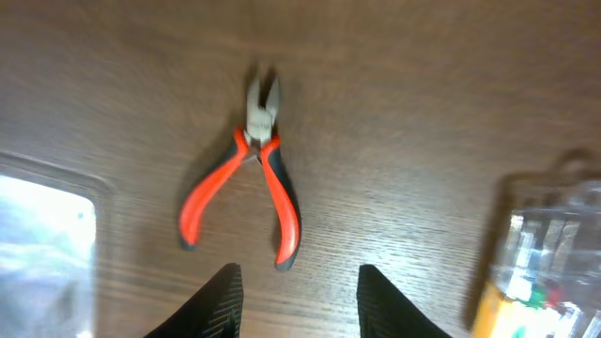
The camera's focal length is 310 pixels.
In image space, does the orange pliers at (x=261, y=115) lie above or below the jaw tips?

Above.

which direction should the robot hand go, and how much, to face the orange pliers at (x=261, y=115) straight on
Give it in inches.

Left: 0.7 inches / up: 1.2 inches.

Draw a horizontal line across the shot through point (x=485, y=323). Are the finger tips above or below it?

Above.

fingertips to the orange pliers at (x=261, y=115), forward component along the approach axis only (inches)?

3.1 inches.

